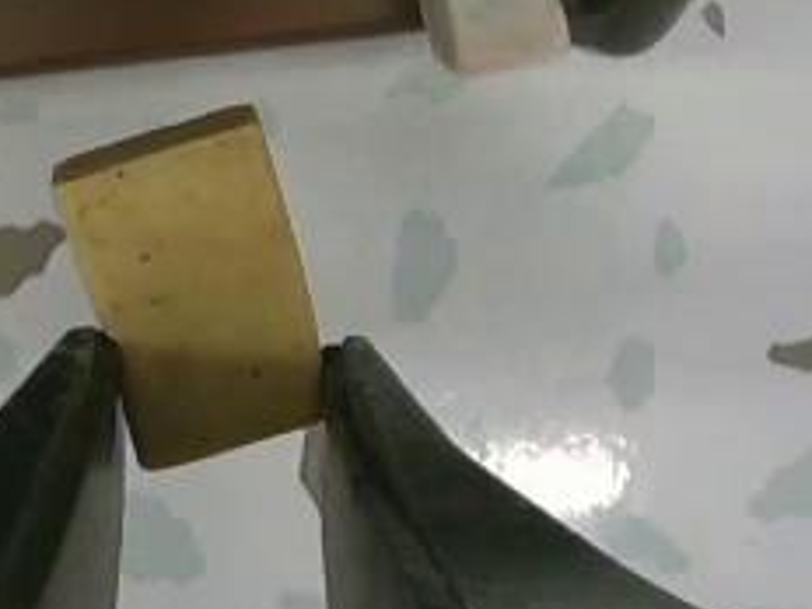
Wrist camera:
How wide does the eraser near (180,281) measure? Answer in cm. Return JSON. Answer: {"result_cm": 2.1}
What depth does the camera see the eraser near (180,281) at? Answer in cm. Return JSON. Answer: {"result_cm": 13.8}
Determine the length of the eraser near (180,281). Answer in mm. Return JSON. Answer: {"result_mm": 33}
